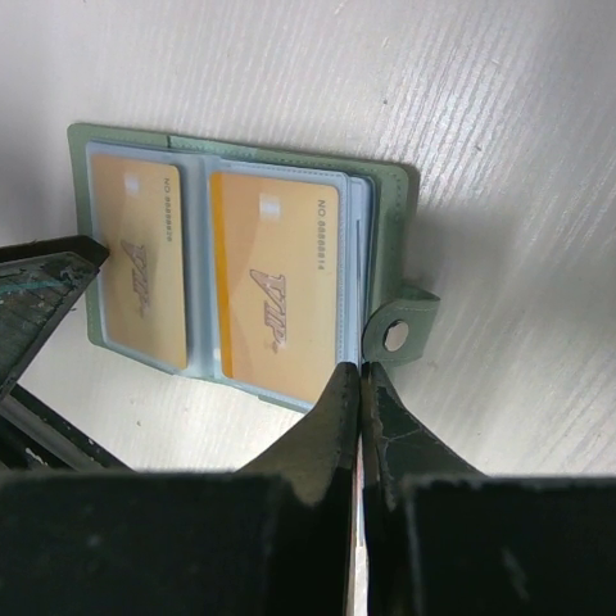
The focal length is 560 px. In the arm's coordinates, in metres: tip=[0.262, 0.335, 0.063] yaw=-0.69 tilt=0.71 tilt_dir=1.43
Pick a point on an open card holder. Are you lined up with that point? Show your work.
Open card holder: pixel (395, 218)
Going straight down, the gripper lands at: (412, 326)
Offset right in the image ≈ -0.011 m
Offset up in the image ≈ 0.034 m
Image right, in the arm's axes = (cos(yaw), sin(yaw)) = (cos(-0.69), sin(-0.69)) = (0.771, -0.637)
Image up, in the arm's axes = (-sin(yaw), cos(yaw)) = (0.637, 0.771)
Move = offset right × image right + offset up × image up = -0.011 × (0.771, -0.637) + 0.034 × (0.637, 0.771) = (0.013, 0.033) m
New position = tip + move = (0.262, 0.335) + (0.013, 0.033) = (0.275, 0.368) m
Length of the move = √(0.013² + 0.033²) = 0.035 m
Lined up (within 0.02 m)? 0.035 ≥ 0.02, so no
